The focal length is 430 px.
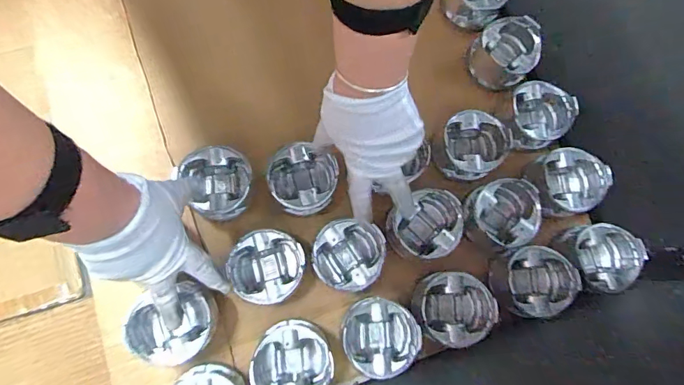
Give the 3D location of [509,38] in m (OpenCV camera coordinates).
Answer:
(0.243, -0.224, 0.610)

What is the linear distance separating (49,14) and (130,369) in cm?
49.2

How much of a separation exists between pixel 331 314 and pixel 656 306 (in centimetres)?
39.3

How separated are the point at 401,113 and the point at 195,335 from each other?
1.092 feet

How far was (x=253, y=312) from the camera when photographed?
0.536 metres

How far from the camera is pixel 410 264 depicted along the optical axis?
0.579 meters

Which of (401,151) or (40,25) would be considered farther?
(40,25)

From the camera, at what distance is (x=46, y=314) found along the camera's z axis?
512mm

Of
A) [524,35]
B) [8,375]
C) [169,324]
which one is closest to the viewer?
[169,324]

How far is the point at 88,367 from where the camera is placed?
0.502m

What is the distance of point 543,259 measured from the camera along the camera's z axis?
0.526 metres

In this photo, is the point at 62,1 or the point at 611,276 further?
the point at 62,1

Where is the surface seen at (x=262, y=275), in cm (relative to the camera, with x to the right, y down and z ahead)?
(-9.6, 10.1, 52.7)

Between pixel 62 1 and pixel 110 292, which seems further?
pixel 62 1

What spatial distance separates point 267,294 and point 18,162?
0.288 meters

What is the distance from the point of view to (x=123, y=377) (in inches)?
19.72

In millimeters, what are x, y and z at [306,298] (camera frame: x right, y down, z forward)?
(-46, 137, 554)

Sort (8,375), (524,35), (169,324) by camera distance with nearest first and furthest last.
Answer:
(169,324) < (8,375) < (524,35)

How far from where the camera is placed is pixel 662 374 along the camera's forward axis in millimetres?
506

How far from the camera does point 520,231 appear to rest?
52.8 centimetres

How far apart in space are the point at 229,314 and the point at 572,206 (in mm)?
454

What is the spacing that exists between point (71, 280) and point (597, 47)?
72.5cm

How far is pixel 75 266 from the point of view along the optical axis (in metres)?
0.522
